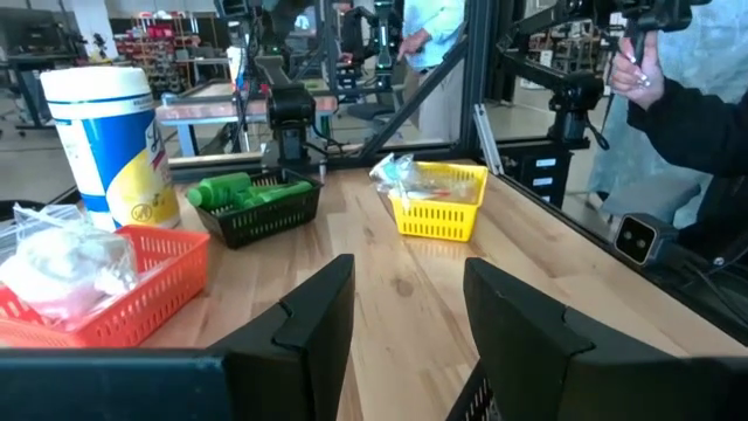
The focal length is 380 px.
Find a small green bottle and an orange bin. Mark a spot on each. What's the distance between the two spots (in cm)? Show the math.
Small green bottle: pixel (214, 193), depth ≈ 47.1 cm
Orange bin: pixel (118, 328), depth ≈ 29.8 cm
Difference in the image plane ≈ 11.6 cm
Depth difference = 47.1 - 29.8 = 17.3 cm
Distance = sqrt(difference in the image plane^2 + depth difference^2) = sqrt(11.6^2 + 17.3^2) = 20.8 cm
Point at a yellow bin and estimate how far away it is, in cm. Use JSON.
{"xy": [435, 220], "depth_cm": 46.5}
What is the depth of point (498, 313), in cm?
8.3
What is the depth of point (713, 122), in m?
0.511
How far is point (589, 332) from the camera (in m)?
0.064
